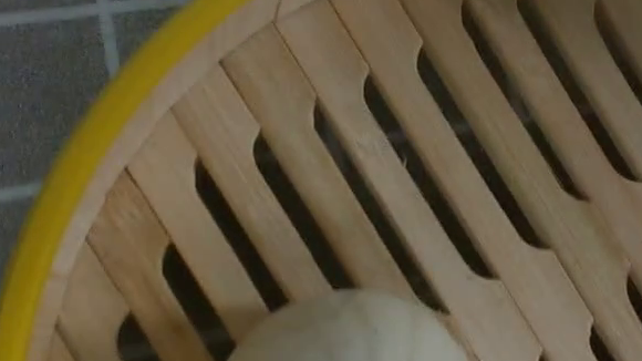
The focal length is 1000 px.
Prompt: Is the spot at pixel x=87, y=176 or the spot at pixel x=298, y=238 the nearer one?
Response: the spot at pixel x=87, y=176

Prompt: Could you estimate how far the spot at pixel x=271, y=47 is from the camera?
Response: about 21.6cm

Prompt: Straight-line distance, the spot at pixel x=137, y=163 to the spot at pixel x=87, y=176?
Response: about 2.8cm

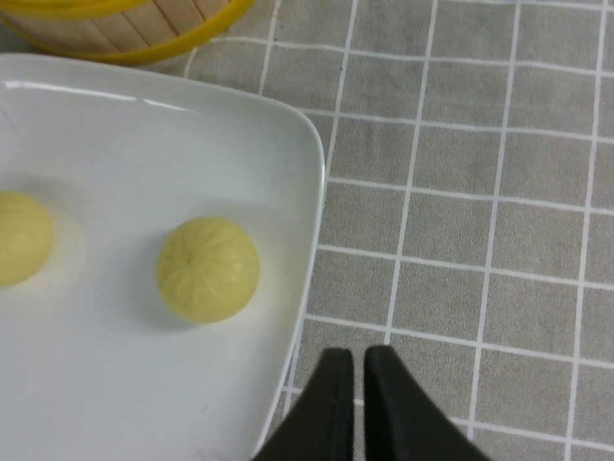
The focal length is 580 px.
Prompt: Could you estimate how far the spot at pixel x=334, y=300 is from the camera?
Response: about 32.3cm

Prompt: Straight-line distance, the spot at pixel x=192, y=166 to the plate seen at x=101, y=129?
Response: about 6.4cm

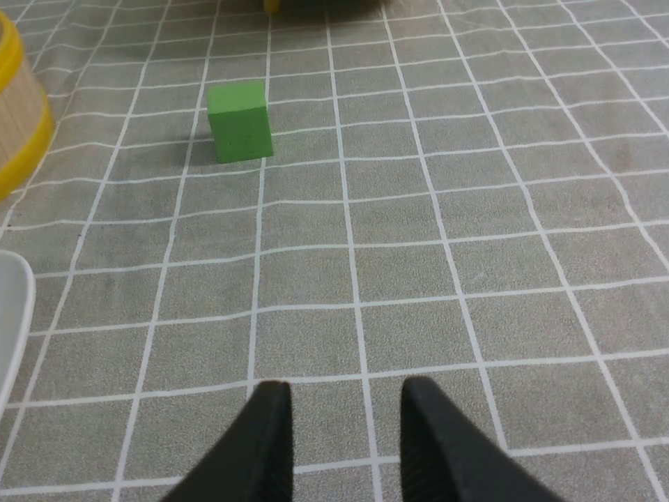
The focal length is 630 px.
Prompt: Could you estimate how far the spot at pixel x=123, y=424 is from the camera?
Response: about 25.6cm

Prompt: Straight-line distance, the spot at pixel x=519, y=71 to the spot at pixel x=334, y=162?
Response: about 16.5cm

